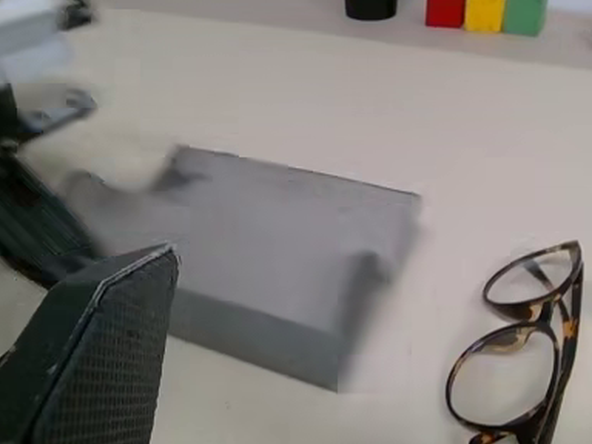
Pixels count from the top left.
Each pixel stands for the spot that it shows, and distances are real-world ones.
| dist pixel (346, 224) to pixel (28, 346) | 23.6 centimetres |
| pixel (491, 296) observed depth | 28.9 centimetres |
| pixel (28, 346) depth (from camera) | 6.8 centimetres |
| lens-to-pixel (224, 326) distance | 25.8 centimetres |
